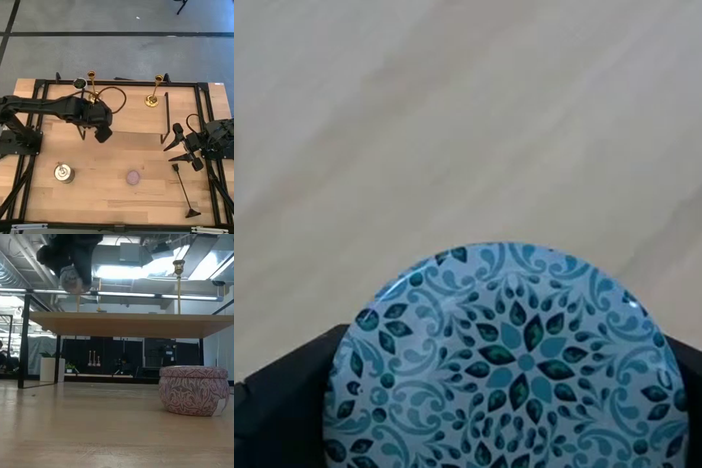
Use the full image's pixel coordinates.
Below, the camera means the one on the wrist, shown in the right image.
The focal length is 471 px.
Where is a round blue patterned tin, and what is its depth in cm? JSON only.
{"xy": [505, 380], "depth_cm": 7.9}
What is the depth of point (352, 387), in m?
0.081
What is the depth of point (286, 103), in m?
0.180
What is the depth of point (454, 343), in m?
0.080
